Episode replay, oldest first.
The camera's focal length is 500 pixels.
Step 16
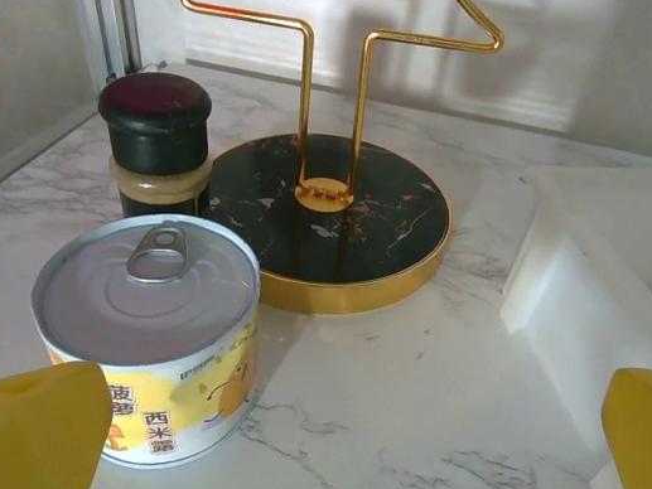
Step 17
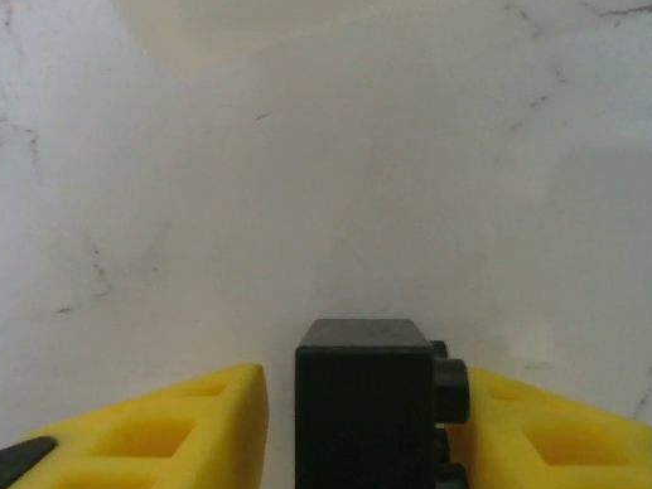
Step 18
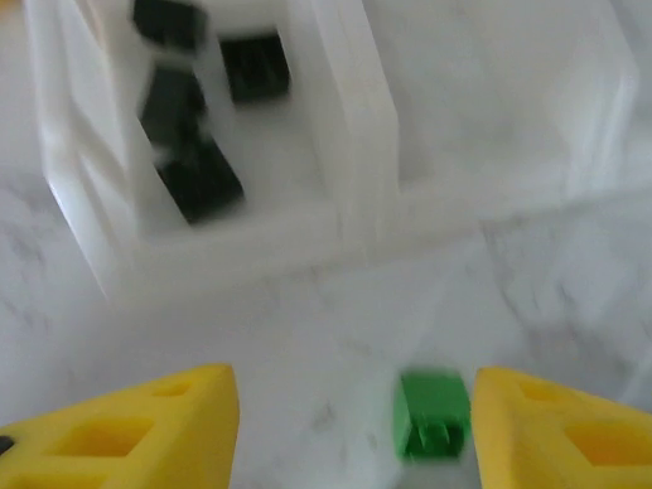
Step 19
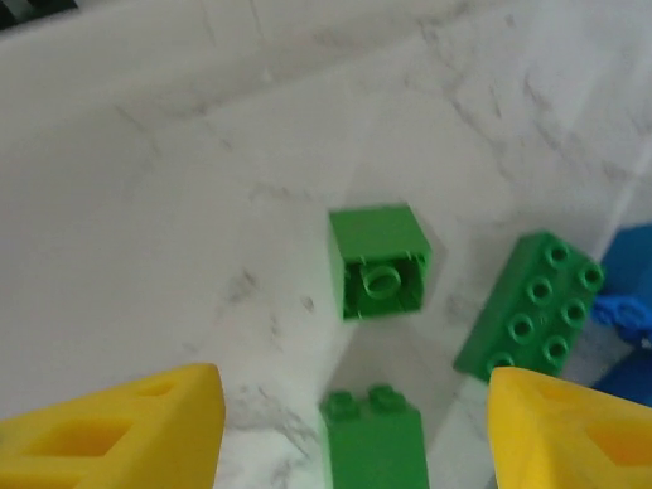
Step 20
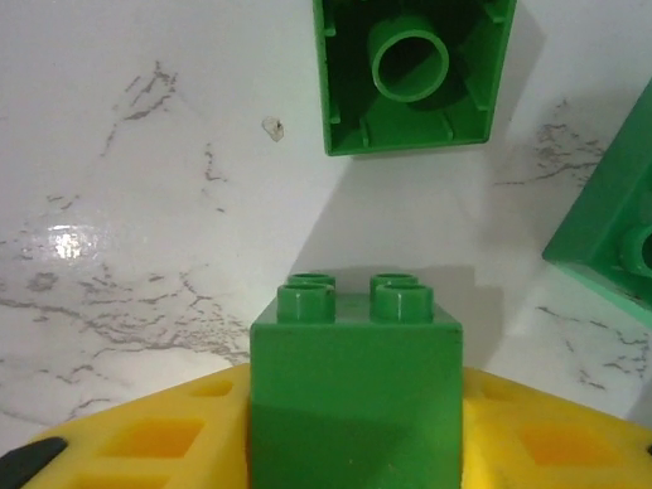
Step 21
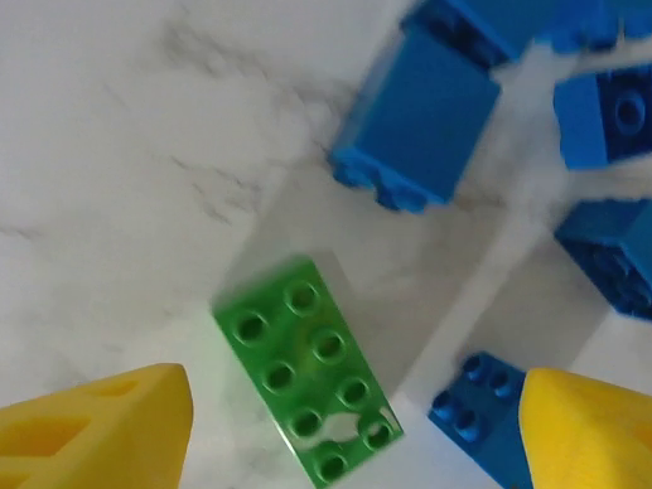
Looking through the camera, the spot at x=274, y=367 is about 136 millimetres away.
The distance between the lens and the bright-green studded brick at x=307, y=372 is 140 millimetres.
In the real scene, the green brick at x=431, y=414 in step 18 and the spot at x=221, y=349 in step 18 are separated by 105 millimetres, point to point.
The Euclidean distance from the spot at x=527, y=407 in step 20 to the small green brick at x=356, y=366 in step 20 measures 26 millimetres.
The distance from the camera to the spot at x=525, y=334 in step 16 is 249 millimetres.
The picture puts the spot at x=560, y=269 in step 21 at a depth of 184 millimetres.
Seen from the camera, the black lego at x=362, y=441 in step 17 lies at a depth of 67 millimetres.
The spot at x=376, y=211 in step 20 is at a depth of 104 millimetres.
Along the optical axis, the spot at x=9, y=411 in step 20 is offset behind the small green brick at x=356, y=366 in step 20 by 30 millimetres.
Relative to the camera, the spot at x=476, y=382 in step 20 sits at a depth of 81 millimetres.
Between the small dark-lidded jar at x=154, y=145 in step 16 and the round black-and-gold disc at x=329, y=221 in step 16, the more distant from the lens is the round black-and-gold disc.
